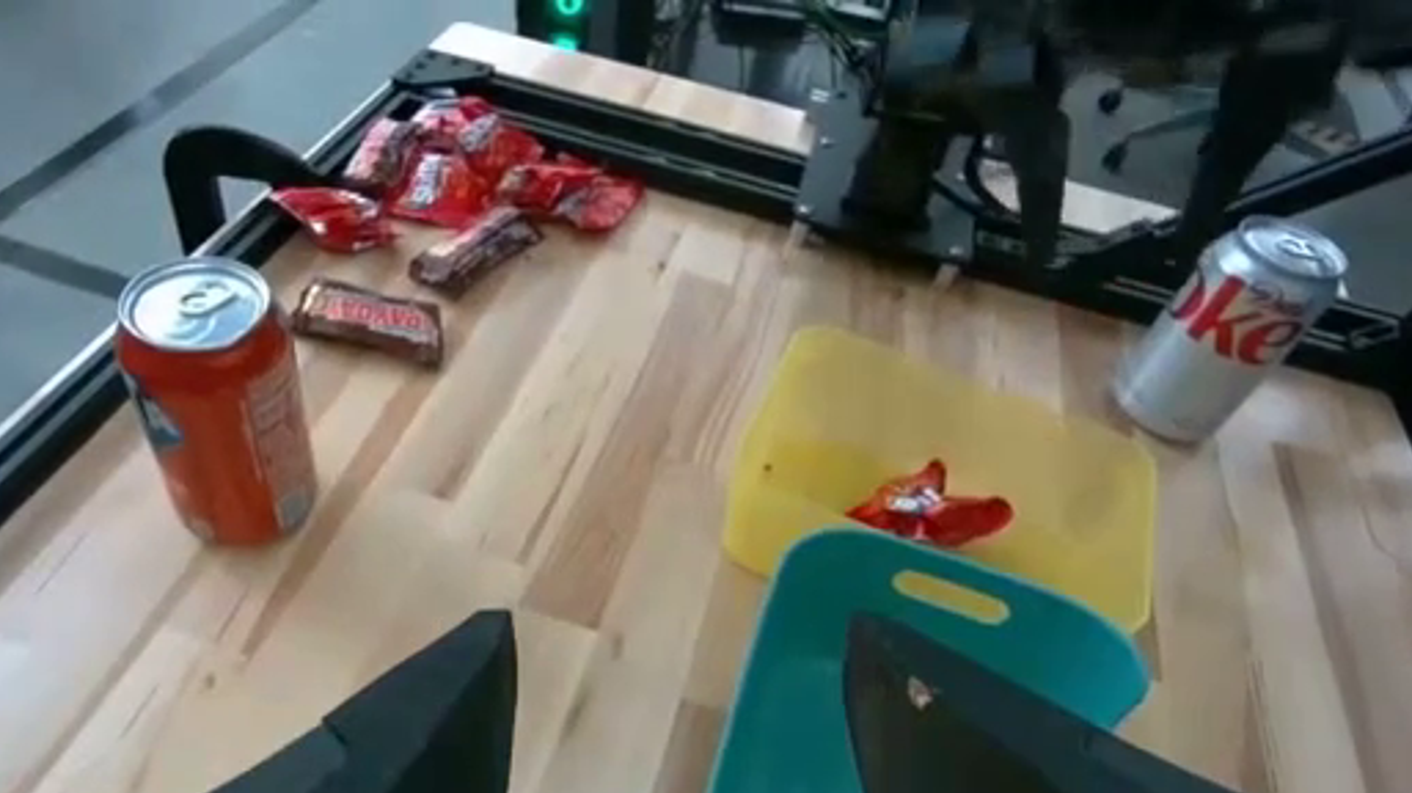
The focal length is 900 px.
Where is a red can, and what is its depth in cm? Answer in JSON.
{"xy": [202, 342], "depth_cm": 32.9}
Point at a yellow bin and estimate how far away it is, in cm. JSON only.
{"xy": [862, 414], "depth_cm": 48.5}
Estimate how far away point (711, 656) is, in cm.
41.0
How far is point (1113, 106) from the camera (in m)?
2.89
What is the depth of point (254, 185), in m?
0.58
